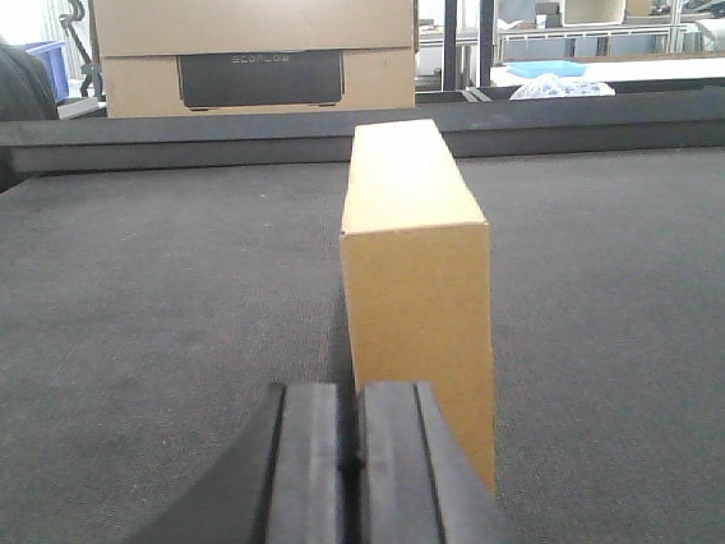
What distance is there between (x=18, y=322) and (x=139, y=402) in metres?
0.186

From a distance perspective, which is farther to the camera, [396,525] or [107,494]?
[107,494]

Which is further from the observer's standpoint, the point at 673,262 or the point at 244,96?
the point at 244,96

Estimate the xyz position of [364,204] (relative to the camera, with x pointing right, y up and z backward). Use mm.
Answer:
(1, 27, -254)

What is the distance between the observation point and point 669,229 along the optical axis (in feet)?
2.144

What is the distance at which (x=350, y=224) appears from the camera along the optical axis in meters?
0.232

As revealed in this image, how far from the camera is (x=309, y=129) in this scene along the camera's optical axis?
95.1 centimetres

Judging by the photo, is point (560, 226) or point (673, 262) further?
point (560, 226)

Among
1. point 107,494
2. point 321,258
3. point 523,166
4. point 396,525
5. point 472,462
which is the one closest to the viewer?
point 396,525

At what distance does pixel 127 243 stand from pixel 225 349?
0.283 m

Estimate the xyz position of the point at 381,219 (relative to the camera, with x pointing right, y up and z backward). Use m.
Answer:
(0.007, 0.020, -0.234)

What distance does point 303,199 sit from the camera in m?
0.792

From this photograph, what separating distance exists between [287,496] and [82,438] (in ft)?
1.061

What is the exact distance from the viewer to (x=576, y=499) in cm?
31.7

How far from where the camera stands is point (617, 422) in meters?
0.371

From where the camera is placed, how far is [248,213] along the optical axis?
752 millimetres

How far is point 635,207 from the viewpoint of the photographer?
72.4cm

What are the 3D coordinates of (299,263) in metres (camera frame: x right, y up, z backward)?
(-0.060, 0.008, -0.599)

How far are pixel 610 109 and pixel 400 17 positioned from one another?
343mm

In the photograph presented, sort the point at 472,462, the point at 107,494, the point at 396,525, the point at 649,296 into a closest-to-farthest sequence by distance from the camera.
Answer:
the point at 396,525 → the point at 472,462 → the point at 107,494 → the point at 649,296

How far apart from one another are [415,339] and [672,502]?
16.9 centimetres

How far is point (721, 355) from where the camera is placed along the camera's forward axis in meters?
0.432

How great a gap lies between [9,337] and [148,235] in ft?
0.757
